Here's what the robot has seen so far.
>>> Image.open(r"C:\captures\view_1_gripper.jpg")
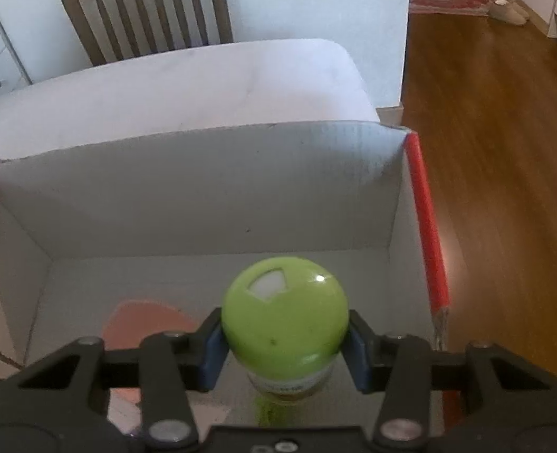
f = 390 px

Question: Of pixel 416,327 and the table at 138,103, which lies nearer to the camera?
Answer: Pixel 416,327

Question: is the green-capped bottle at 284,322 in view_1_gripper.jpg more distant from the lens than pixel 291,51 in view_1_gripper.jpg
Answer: No

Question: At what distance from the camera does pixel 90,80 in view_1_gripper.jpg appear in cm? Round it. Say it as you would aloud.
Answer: Forty-six centimetres

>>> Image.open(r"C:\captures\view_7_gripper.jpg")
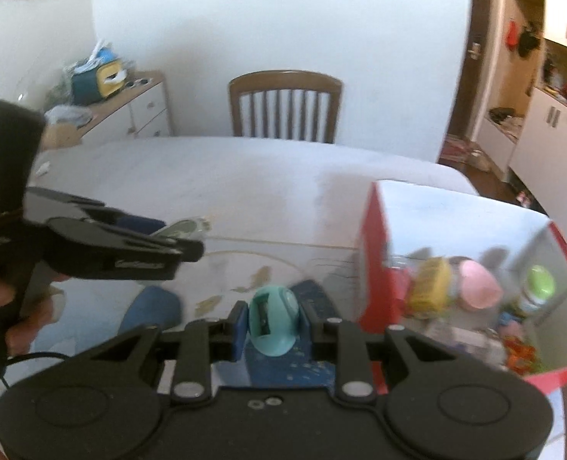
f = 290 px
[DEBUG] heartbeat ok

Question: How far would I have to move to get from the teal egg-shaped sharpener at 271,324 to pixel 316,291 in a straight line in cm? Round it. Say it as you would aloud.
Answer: Twenty centimetres

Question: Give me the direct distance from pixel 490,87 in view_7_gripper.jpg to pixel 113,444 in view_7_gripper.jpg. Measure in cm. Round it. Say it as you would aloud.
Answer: Three hundred twenty-four centimetres

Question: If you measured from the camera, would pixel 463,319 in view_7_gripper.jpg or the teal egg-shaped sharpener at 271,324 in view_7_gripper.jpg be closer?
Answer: The teal egg-shaped sharpener at 271,324 in view_7_gripper.jpg

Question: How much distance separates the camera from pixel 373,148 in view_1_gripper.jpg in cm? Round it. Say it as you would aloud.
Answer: Nineteen centimetres

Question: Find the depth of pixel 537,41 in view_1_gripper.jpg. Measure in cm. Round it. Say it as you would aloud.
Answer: One hundred seventy-three centimetres

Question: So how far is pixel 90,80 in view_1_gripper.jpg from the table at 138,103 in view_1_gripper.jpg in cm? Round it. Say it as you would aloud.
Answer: Twelve centimetres

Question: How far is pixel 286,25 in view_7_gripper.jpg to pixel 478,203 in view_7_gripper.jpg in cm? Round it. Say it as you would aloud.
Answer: One hundred two centimetres

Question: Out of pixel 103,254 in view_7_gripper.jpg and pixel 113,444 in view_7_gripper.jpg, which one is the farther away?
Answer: Pixel 103,254 in view_7_gripper.jpg

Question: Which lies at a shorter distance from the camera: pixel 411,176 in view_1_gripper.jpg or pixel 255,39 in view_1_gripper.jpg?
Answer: Pixel 411,176 in view_1_gripper.jpg

